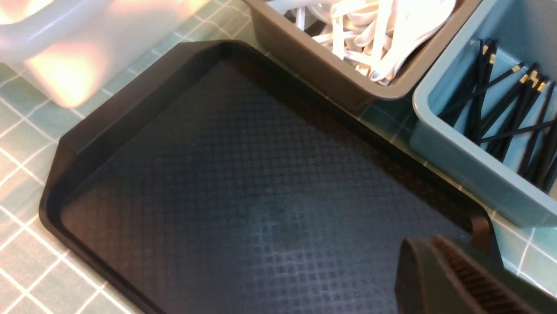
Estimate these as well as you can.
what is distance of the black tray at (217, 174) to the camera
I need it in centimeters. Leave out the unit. 42.3
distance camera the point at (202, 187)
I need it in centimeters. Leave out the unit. 41.4
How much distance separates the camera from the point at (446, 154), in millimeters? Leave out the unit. 426
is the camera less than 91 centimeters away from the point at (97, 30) yes
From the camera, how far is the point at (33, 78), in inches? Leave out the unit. 15.4
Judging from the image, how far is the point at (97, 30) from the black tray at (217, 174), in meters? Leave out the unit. 0.179
